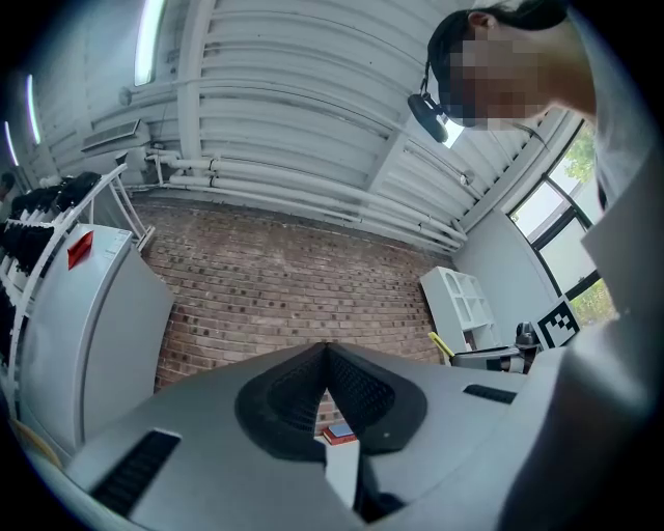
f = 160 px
more distant: the spot at (288, 180) or the spot at (211, 347)	the spot at (288, 180)
depth reading for the spot at (447, 204)	2.03 m
the spot at (403, 287) → the spot at (297, 287) length	1.09 m
measured depth of the spot at (403, 287)	1.55 m
camera depth of the spot at (273, 307)	1.00 m
